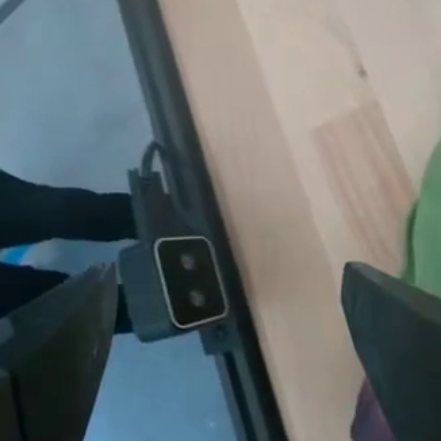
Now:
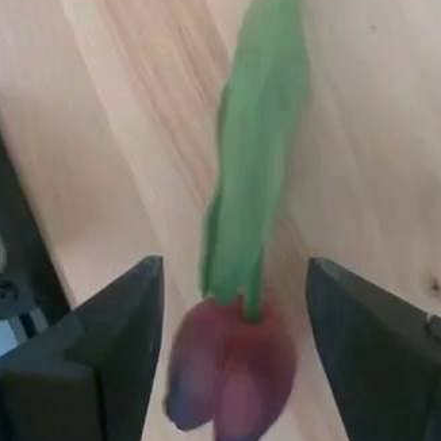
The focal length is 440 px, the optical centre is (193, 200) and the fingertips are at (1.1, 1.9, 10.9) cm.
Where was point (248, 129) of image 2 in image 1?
[437, 230]
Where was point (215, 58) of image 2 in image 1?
[403, 186]
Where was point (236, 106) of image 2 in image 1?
[425, 215]
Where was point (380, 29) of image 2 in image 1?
out of view
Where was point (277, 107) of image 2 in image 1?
out of view
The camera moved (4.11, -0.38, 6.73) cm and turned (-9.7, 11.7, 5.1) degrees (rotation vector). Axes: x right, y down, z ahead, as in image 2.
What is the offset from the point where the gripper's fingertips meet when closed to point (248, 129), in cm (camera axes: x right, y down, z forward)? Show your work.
Match in image 1: (437, 230)
Lens distortion: small
With the camera's turn undone = (437, 230) rotated by (9.7, -11.7, -5.1) degrees = (330, 139)
Parallax in x = 330 − 248 = 82 px
Pixels from centre = 330 − 193 = 137 px
Depth = (focal length × move right − pixels from centre × move ahead) / parallax = (440 × 4.11 − 137 × 6.73) / 82 = (1808.4 − 922.01) / 82 = 886.39 / 82 = 10.8 cm
Right of the camera = (x − centre x) × depth / focal length = (248 − 193) × 10.8 / 440 = 1.4 cm
Down from the camera = (y − centre y) × depth / focal length = (129 − 200) × 10.8 / 440 = -1.7 cm
Offset = (right, down, depth) − fingertips = (1.4, -1.7, 10.8) − (1.1, 1.9, 10.9) = (0.3, -3.6, -0.1) cm
Between the fingers? no
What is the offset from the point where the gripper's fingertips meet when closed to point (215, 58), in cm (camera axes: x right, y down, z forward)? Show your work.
Match in image 1: (403, 186)
Lens distortion: small
With the camera's turn undone = (403, 186) rotated by (9.7, -11.7, -5.1) degrees = (299, 100)
Parallax in x = 299 − 215 = 84 px
Pixels from centre = 299 − 193 = 106 px
Depth = (focal length × move right − pixels from centre × move ahead) / parallax = (440 × 4.11 − 106 × 6.73) / 84 = (1808.4 − 713.38) / 84 = 1095.02 / 84 = 13.0 cm
Right of the camera = (x − centre x) × depth / focal length = (215 − 193) × 13.0 / 440 = 0.7 cm
Down from the camera = (y − centre y) × depth / focal length = (58 − 200) × 13.0 / 440 = -4.2 cm
Offset = (right, down, depth) − fingertips = (0.7, -4.2, 13.0) − (1.1, 1.9, 10.9) = (-0.4, -6.1, 2.1) cm
Between the fingers? no
